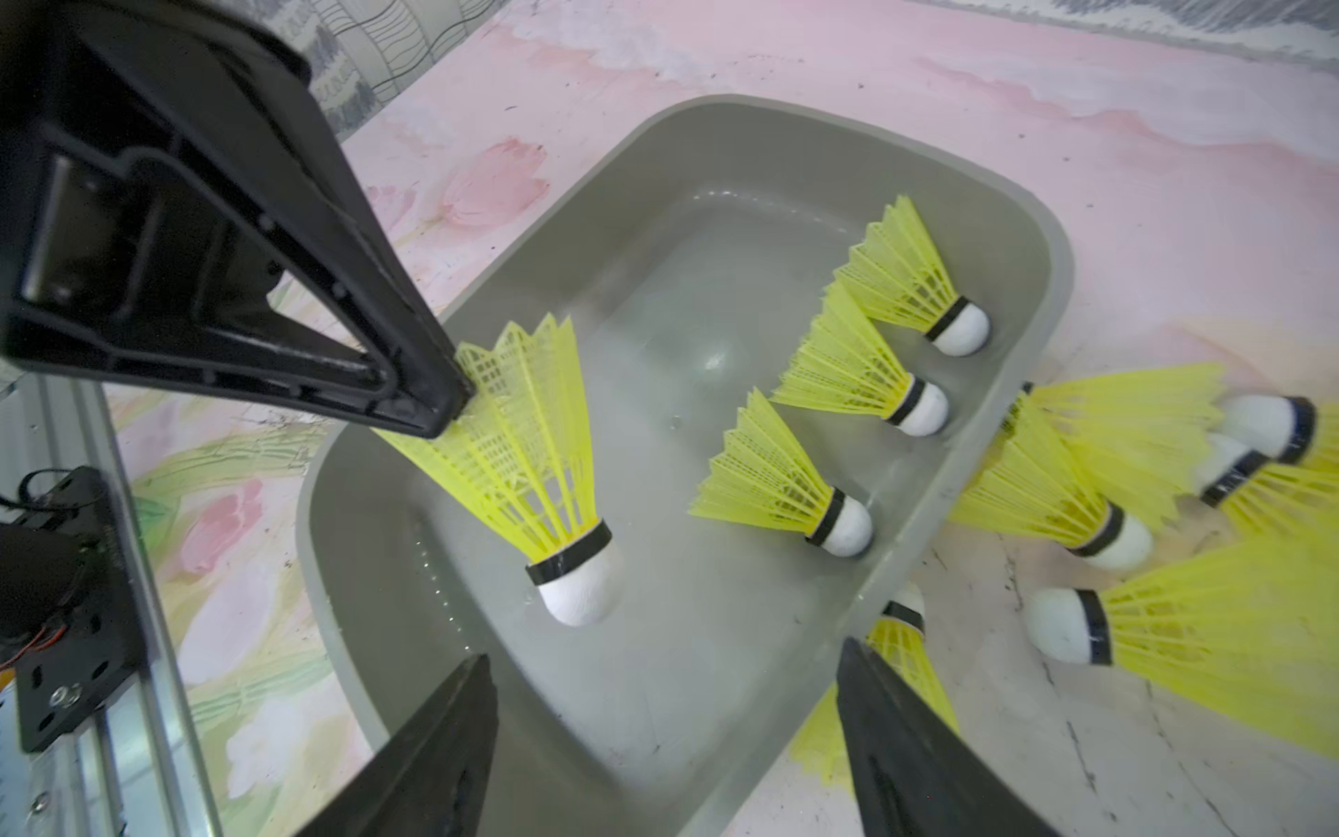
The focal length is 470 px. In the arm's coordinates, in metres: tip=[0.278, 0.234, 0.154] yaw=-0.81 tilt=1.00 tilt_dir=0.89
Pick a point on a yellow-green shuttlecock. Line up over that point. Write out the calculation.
Yellow-green shuttlecock: at (895, 274)
Spot straight below the gripper: (726, 690)
Error right in the picture ≈ 0.098 m
Error up in the picture ≈ 0.169 m
Picture right, in the arm's axes = (cos(yaw), sin(yaw)) = (cos(-0.81), sin(-0.81)) = (0.689, -0.724)
Picture up, in the arm's axes = (-sin(yaw), cos(yaw)) = (0.724, 0.689)
Move = error right × picture right + error up × picture up = 0.098 × (0.689, -0.724) + 0.169 × (0.724, 0.689) = (0.190, 0.045) m
New position = tip + move = (0.278, 0.234) + (0.190, 0.045) = (0.468, 0.279) m
Distance to move = √(0.190² + 0.045²) = 0.195 m
Lined up already (within 0.02 m)? 0.195 ≥ 0.02, so no
